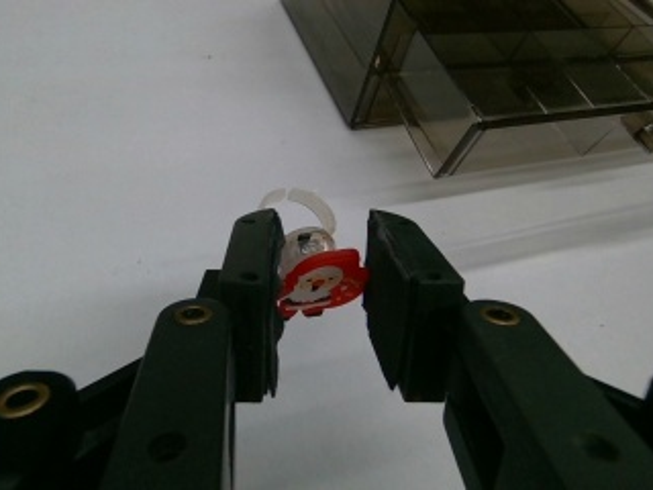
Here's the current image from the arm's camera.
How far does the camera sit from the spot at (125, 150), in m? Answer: 0.199 metres or so.
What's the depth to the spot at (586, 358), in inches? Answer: Roughly 7.5 inches.
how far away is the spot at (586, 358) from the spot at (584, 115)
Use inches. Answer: Around 3.9 inches, point to point.
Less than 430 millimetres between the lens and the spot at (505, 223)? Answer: yes
